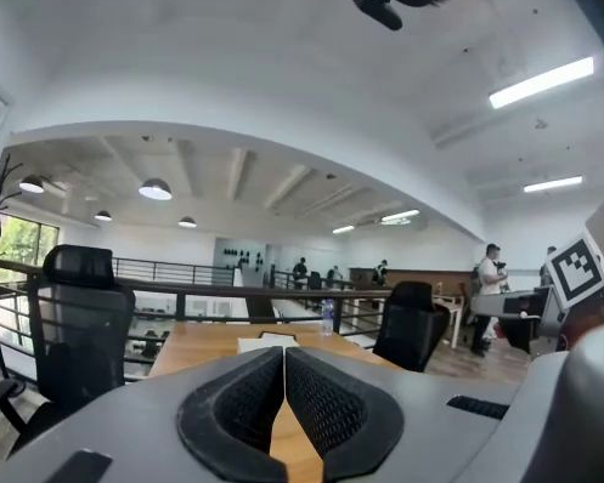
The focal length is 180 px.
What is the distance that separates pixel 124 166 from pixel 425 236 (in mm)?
8637

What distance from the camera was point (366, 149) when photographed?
1898 mm

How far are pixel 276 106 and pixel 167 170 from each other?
4.408 m

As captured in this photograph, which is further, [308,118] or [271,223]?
[271,223]

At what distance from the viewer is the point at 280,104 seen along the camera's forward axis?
58.26 inches

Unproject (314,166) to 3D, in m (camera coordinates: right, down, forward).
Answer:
(0.127, -0.731, 1.750)

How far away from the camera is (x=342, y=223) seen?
6.749 meters

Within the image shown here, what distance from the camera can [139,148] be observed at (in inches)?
119.31

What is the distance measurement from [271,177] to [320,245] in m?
3.042

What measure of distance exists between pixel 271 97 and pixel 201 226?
5282 mm

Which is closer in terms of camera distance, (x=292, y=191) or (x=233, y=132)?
(x=233, y=132)

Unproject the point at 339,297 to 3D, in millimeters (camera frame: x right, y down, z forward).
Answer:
(332, 485, 1538)

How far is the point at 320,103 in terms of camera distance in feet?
5.577

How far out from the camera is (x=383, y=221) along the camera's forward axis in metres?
5.556

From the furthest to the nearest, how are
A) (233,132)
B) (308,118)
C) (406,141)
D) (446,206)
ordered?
(446,206) → (406,141) → (308,118) → (233,132)

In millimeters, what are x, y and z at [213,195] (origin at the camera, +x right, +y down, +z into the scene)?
(-3092, -1662, 5947)

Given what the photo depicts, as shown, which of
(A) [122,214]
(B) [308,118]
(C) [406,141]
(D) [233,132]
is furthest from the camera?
(A) [122,214]

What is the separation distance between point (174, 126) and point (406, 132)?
9.490 feet

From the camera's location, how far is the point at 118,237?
176.35 inches

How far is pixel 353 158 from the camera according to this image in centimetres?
177.5

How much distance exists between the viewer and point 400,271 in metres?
5.458

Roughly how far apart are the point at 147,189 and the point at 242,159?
2355 millimetres
